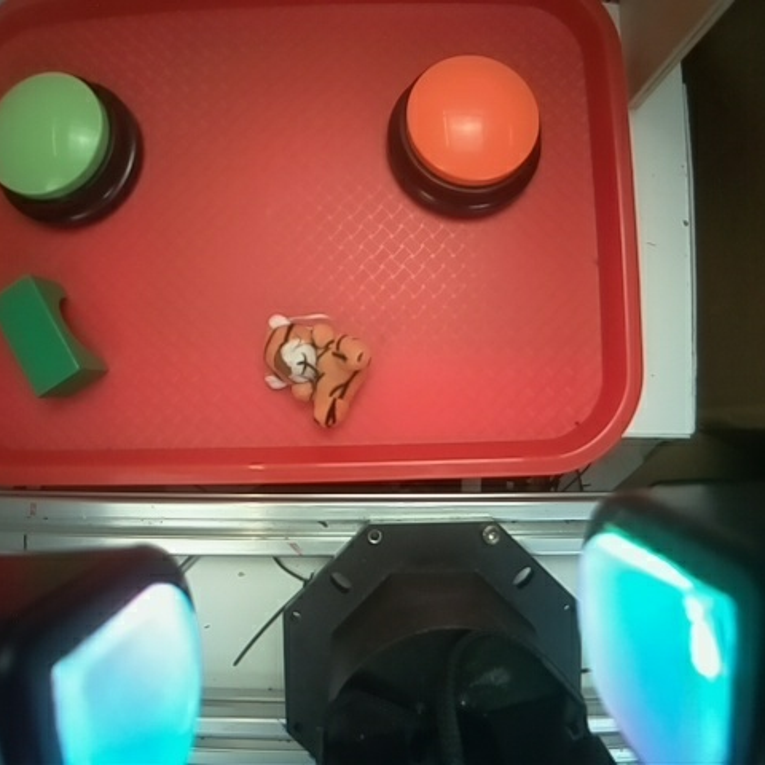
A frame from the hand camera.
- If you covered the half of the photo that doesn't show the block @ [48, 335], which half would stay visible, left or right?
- Left
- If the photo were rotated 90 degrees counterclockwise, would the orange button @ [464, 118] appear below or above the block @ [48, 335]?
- Above
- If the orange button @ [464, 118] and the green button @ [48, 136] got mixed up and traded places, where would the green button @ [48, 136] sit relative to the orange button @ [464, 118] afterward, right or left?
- Right
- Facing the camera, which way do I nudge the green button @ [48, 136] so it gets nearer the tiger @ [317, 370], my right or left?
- Left
